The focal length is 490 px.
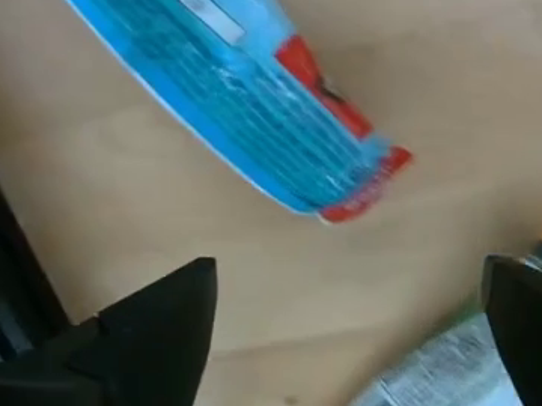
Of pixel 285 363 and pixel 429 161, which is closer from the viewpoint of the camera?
pixel 429 161

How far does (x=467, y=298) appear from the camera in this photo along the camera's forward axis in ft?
0.605

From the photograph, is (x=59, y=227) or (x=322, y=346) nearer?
(x=59, y=227)

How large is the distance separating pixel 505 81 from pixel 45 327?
17.7cm

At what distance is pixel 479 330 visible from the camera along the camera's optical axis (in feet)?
0.565

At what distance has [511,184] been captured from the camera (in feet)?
0.540

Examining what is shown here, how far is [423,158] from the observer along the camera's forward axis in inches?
6.35

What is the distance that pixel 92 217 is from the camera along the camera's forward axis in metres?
0.171

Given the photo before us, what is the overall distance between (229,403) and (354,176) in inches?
4.68

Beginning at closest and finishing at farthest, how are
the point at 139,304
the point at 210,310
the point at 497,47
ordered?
the point at 139,304 → the point at 210,310 → the point at 497,47

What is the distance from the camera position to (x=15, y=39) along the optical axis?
14.7cm

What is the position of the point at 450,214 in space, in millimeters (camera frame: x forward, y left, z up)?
(170, -64, -4)

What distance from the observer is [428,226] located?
172 millimetres

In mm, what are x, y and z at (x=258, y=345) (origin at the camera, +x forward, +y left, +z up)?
(194, 5, -56)

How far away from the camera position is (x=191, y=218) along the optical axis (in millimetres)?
171

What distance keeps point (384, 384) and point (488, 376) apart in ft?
0.131

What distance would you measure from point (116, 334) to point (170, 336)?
0.013 meters

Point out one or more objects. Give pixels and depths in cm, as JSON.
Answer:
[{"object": "silver-green bar", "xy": [443, 390], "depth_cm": 18.0}]
